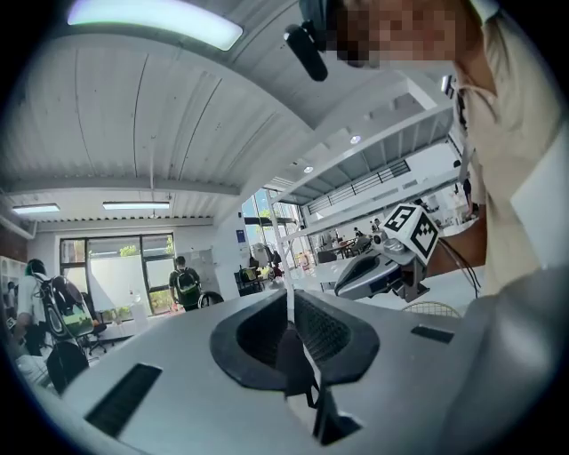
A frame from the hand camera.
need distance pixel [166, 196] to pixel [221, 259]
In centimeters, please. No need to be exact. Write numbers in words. Two hundred twenty-five centimetres
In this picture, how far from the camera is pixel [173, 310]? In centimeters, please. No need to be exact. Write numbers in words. Two hundred sixty-four centimetres
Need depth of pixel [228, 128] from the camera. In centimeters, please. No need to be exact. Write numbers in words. One hundred thirty-nine centimetres
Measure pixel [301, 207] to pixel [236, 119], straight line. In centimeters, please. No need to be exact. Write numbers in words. One hundred forty-two centimetres
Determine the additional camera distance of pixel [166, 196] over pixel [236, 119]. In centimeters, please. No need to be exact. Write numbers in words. Ninety-two centimetres
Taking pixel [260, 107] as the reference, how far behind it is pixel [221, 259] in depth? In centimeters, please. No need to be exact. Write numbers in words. Two hundred forty-four centimetres
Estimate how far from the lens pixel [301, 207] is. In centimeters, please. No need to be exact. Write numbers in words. One hundred eighty-seven centimetres
